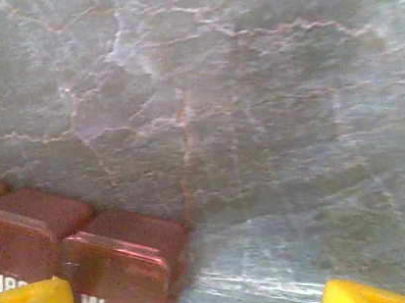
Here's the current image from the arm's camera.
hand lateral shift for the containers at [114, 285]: 20mm to the left
